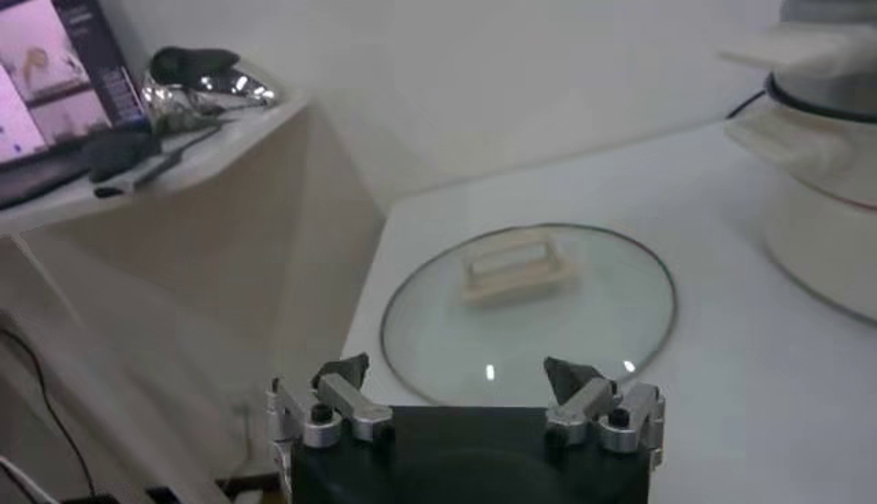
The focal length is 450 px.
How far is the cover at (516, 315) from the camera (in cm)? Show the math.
Real size: about 28.0 cm
Opposite edges: (384, 315), (676, 315)
Size in the image = 676 - 384 = 292 px
Depth = focal length * real size / size in the image = 450 * 28.0 / 292 = 43.2 cm
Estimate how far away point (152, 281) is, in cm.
89.5
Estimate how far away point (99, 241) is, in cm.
85.0
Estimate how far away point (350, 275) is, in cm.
86.6
